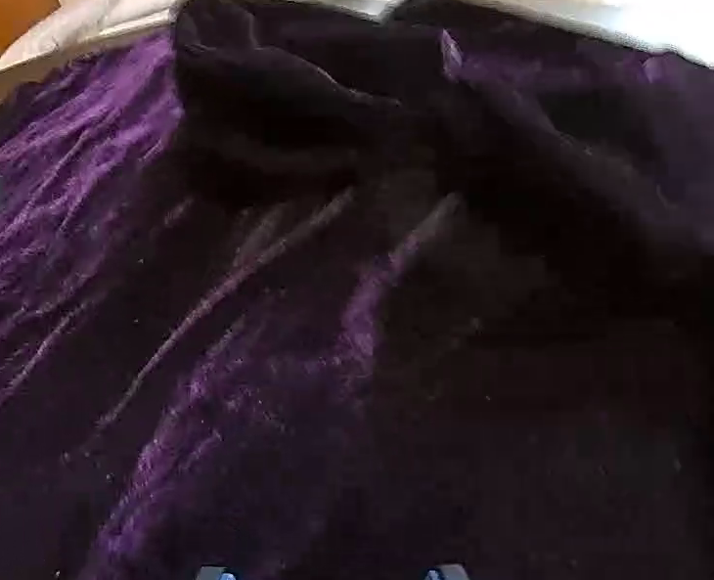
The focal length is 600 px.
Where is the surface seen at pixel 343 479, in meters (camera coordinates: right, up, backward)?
(-0.003, -0.047, -0.145)

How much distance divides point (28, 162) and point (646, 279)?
32.4 cm

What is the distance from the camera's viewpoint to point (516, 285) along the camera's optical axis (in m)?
0.180

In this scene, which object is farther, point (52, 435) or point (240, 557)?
point (52, 435)

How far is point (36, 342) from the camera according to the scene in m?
0.204

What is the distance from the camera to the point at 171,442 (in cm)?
16.2

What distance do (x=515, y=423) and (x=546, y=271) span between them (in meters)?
0.056

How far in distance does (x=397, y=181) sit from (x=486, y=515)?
129 mm

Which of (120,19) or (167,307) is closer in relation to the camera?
(167,307)

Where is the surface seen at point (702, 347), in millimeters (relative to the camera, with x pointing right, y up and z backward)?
(101, -12, -154)

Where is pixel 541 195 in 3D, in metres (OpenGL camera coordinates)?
(0.059, 0.032, -0.189)

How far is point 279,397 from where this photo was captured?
0.166 meters

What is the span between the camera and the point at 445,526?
13.2cm

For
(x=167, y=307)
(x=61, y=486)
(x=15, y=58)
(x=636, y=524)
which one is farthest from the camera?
(x=15, y=58)

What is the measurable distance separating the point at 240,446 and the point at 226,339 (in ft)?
0.132

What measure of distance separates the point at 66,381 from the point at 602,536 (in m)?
0.171

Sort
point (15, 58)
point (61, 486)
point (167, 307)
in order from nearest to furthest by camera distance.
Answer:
1. point (61, 486)
2. point (167, 307)
3. point (15, 58)

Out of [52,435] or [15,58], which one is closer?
[52,435]

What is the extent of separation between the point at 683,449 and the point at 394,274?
3.97 inches

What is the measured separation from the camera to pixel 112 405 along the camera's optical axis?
17.6 centimetres

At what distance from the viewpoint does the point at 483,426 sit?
0.149 m

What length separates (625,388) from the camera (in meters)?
0.150

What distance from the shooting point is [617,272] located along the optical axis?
17.3 cm
